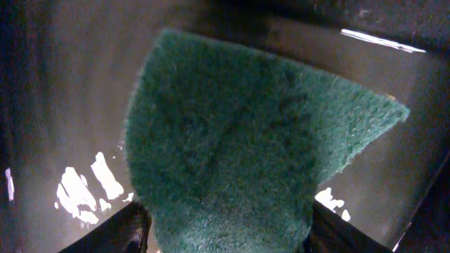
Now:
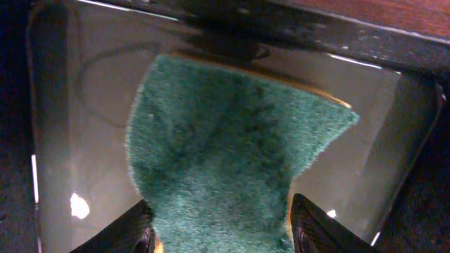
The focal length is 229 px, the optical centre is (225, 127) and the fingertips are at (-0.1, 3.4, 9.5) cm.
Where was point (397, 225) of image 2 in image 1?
[424, 232]
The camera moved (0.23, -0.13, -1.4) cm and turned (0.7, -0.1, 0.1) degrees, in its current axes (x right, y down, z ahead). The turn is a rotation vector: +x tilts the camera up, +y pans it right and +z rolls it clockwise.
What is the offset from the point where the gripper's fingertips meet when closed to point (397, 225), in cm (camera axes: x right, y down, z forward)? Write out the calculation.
Same point in image 1: (424, 232)
Lens distortion: small
With the camera's turn undone = (424, 232) rotated by (-0.7, 0.1, -0.1) degrees = (426, 235)
Parallax in x = 426 - 397 = 29 px
Pixels from centre = 426 - 225 = 201 px
Depth = (focal length · move right - pixels from centre · move ahead) / parallax = (229 · 0.23 - 201 · (-1.4)) / 29 = (52.67 - (-281.4)) / 29 = 334.07 / 29 = 11.5 cm
Right of the camera ≈ 8.8 cm
Down from the camera ≈ 5.0 cm
Offset = (right, down, depth) - fingertips = (8.8, 5.0, 11.5) - (-0.1, 3.4, 9.5) = (8.9, 1.6, 2.0) cm
Between the fingers? no
